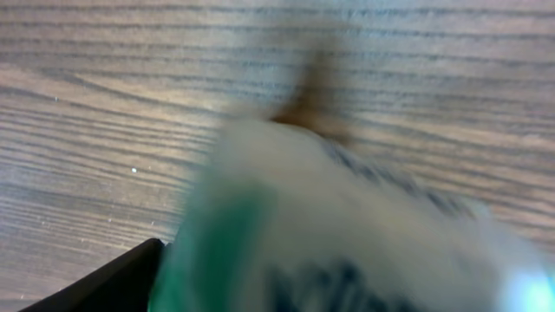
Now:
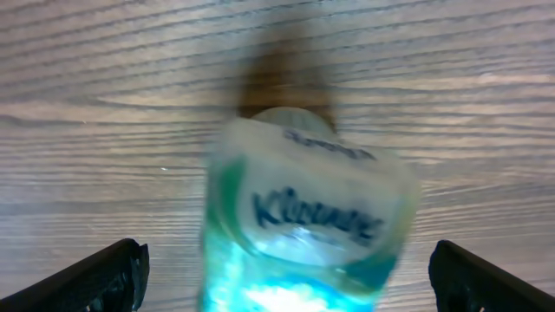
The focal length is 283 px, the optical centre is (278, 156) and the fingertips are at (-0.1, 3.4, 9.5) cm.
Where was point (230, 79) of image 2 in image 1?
[229, 82]
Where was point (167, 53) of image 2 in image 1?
[163, 39]
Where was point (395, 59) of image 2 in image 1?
[426, 97]
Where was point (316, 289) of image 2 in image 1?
out of view
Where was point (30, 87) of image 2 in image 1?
[4, 47]
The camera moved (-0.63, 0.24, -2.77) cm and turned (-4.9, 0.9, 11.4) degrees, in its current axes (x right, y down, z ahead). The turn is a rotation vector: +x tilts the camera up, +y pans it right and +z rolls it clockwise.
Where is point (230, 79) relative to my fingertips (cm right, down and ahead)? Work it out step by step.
Same point in image 1: (229, 82)
Lens distortion: small
With the camera's turn undone = (229, 82) rotated by (4.9, -0.9, -11.4) degrees = (207, 67)
Parallax in x = 207 - 230 = -23 px
Pixels from centre = 207 - 278 = -71 px
Depth = (focal length × move right - pixels from centre × move ahead) / parallax = (283 × (-0.63) - (-71) × (-2.77)) / (-23) = (-178.29 - 196.67) / (-23) = -374.96 / (-23) = 16.3 cm
Right of the camera = (x - centre x) × depth / focal length = (230 - 278) × 16.3 / 283 = -2.8 cm
Down from the camera = (y - centre y) × depth / focal length = (79 - 156) × 16.3 / 283 = -4.4 cm
Offset = (right, down, depth) - fingertips = (-2.8, -4.4, 16.3) - (-0.1, 3.4, 9.5) = (-2.7, -7.8, 6.8) cm
Is that point where the fingertips would close? no
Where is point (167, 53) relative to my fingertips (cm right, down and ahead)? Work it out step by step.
Same point in image 1: (163, 39)
Lens distortion: small
With the camera's turn undone = (163, 39) rotated by (4.9, -0.9, -11.4) degrees = (129, 36)
Parallax in x = 129 - 167 = -38 px
Pixels from centre = 129 - 278 = -149 px
Depth = (focal length × move right - pixels from centre × move ahead) / parallax = (283 × (-0.63) - (-149) × (-2.77)) / (-38) = (-178.29 - 412.73) / (-38) = -591.02 / (-38) = 15.6 cm
Right of the camera = (x - centre x) × depth / focal length = (167 - 278) × 15.6 / 283 = -6.1 cm
Down from the camera = (y - centre y) × depth / focal length = (53 - 156) × 15.6 / 283 = -5.7 cm
Offset = (right, down, depth) - fingertips = (-6.1, -5.7, 15.6) - (-0.1, 3.4, 9.5) = (-6.0, -9.1, 6.1) cm
Is that point where the fingertips would close? no
